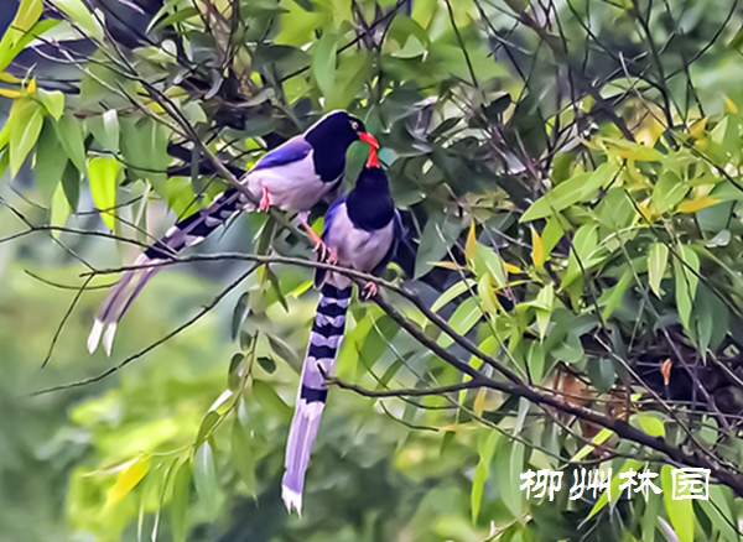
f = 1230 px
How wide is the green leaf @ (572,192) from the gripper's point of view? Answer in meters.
Roughly 0.04 metres.

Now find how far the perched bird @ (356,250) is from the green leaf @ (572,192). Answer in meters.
They're about 0.39 metres apart.

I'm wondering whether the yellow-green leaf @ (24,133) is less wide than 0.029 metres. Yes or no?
No

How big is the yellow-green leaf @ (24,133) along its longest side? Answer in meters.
Maybe 0.11 metres.

